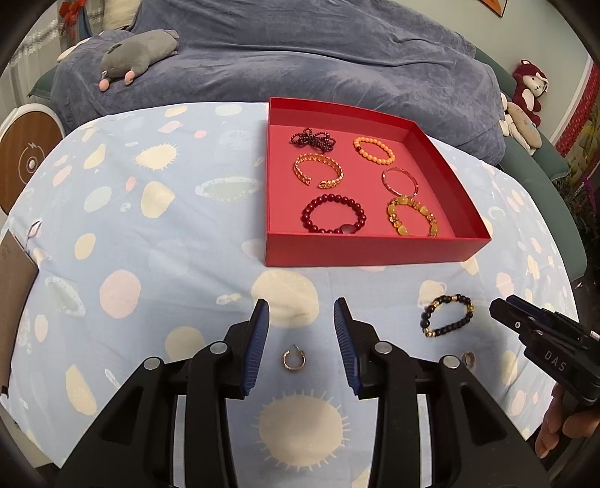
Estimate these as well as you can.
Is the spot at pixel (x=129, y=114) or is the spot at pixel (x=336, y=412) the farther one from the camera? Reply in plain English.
The spot at pixel (x=129, y=114).
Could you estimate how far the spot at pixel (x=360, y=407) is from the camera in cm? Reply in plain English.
Its depth is about 13.9 centimetres.
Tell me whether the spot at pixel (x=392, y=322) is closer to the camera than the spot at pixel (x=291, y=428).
no
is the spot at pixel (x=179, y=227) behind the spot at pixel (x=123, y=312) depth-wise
yes
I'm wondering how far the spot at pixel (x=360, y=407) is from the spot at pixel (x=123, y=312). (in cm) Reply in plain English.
It's about 20.5 centimetres.
